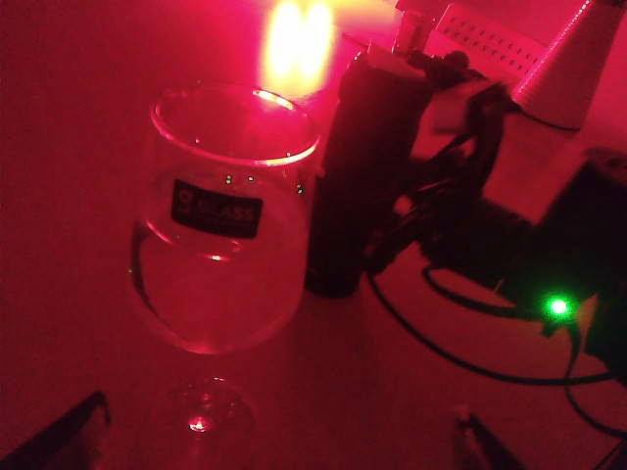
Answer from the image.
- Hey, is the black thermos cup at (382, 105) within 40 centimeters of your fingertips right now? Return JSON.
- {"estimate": true}
